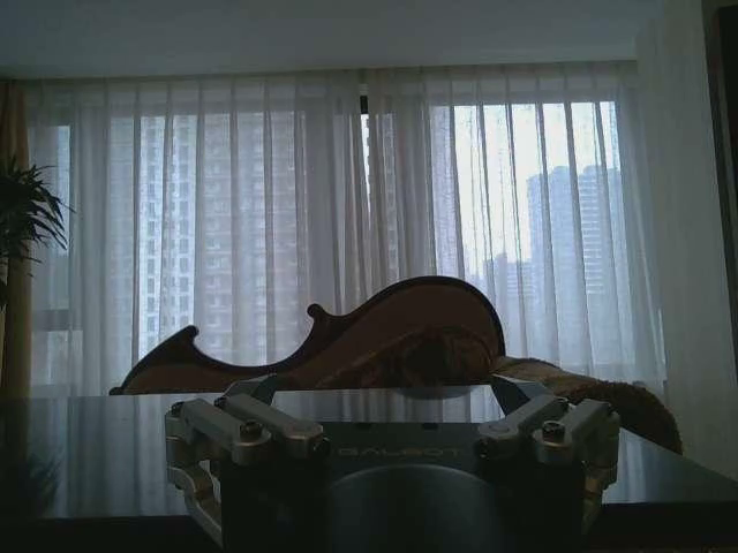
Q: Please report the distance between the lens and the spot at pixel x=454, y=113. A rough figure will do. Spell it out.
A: two hundred sixty-five centimetres
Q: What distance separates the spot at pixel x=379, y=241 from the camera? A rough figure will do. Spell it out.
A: two hundred fifty-seven centimetres
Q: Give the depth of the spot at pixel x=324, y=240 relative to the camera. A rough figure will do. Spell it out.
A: two hundred fifty-seven centimetres
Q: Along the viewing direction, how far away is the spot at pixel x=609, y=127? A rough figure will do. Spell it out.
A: two hundred sixty-four centimetres
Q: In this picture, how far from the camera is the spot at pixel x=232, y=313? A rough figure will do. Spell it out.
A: two hundred fifty-three centimetres
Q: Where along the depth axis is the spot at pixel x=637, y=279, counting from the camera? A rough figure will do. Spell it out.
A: two hundred fifty-seven centimetres
